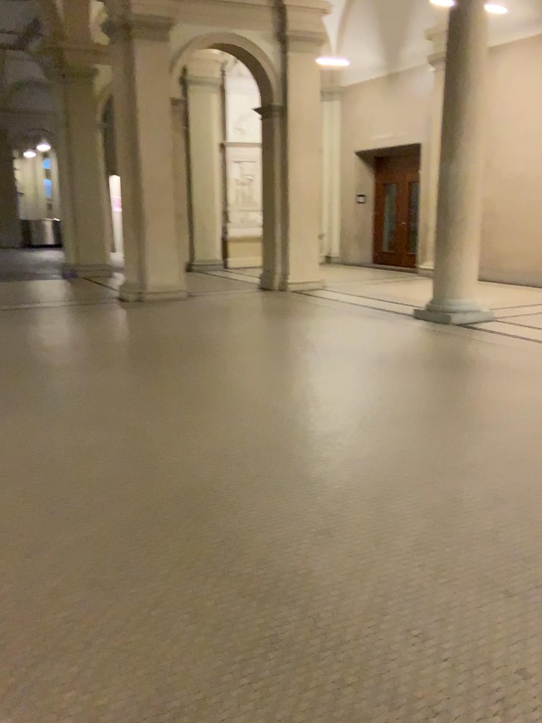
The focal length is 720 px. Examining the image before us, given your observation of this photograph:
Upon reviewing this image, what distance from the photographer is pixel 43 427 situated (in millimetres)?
4964

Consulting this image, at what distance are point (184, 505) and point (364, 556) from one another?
3.34ft

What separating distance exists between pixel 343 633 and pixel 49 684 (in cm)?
101

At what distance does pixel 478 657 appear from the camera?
241cm

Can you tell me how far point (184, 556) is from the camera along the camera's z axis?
10.3 ft

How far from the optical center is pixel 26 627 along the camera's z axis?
2608 mm

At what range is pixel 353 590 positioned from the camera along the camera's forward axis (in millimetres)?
2848

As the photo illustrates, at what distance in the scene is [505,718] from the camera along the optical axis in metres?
2.12

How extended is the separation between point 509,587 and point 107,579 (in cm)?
162

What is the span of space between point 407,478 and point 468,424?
1.12 meters

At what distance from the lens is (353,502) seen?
3685mm

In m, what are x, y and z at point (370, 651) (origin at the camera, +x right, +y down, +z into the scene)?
(0.34, 0.99, 2.45)

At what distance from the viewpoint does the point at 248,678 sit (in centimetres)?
232

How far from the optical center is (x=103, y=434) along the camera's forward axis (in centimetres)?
483

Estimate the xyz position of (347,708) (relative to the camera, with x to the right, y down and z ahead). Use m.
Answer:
(0.23, 1.06, 2.17)

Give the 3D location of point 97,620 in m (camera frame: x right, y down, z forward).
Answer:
(-0.64, 0.96, 2.64)
